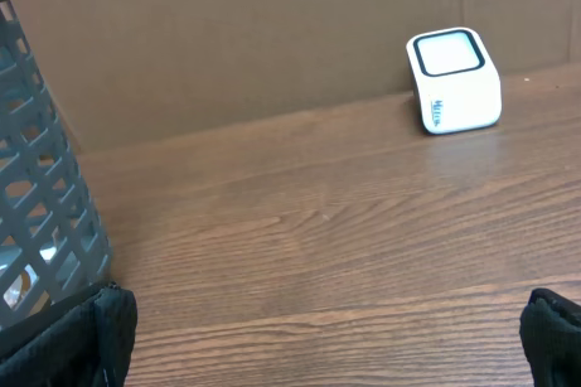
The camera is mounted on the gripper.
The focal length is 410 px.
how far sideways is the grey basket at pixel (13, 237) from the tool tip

Left 7.2 inches.

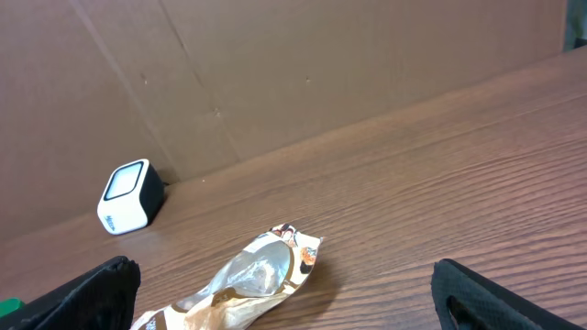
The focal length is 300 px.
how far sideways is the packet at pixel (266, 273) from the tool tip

Left 0.9 inches.

